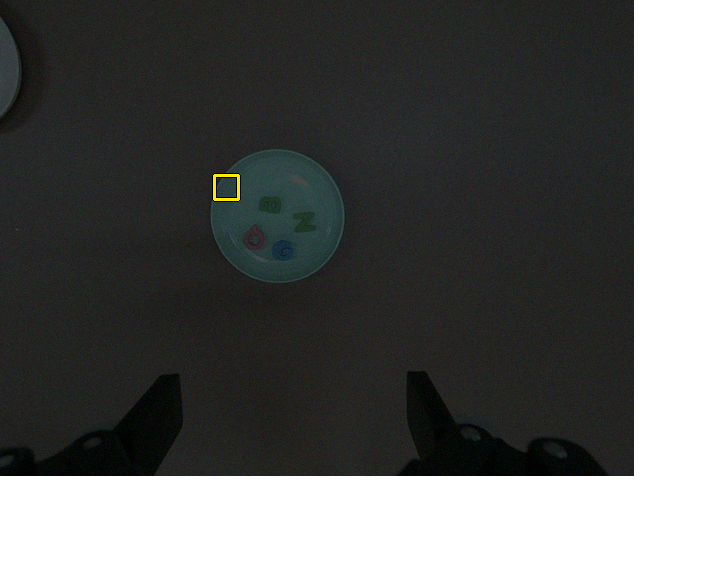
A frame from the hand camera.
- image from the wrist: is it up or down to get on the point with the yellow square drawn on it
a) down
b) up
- b)
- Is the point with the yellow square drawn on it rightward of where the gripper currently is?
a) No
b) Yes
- a)
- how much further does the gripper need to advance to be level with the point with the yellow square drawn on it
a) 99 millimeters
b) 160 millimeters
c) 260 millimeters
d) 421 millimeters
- d)
